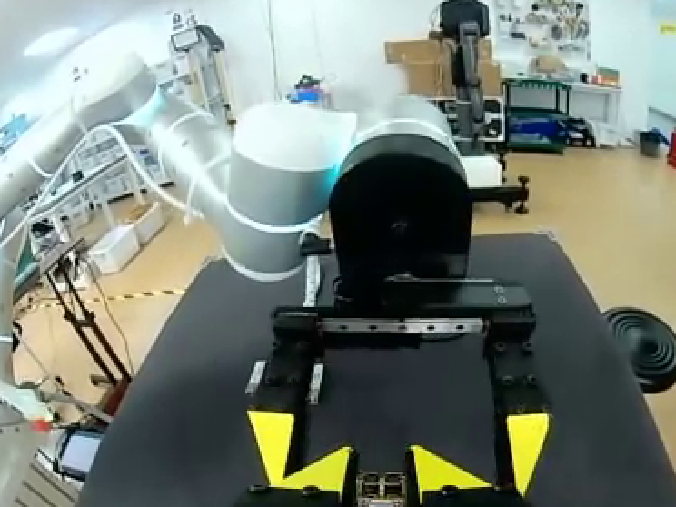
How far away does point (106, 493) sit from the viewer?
1.099ft

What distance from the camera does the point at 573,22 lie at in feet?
9.777

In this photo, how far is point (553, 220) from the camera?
212.8 centimetres

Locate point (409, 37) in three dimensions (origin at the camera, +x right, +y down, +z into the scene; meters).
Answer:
(0.573, -2.035, 3.118)

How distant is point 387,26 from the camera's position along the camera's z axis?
309.0 centimetres

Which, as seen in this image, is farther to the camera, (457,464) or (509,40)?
(509,40)

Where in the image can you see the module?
[378, 498]

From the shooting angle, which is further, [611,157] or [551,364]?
[611,157]

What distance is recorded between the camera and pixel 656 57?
9.203 ft

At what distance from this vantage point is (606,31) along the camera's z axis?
2.916m

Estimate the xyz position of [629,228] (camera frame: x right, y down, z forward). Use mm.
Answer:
(1820, -238, 1927)

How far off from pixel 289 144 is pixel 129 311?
2.349m

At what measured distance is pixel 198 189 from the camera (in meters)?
0.417

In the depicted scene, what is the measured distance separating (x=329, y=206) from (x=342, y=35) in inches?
142.10

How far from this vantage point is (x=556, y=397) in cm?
34.4

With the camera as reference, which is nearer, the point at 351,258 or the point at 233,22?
the point at 351,258

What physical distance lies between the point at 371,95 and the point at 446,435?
3.531 metres

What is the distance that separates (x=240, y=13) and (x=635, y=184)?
387.6 cm
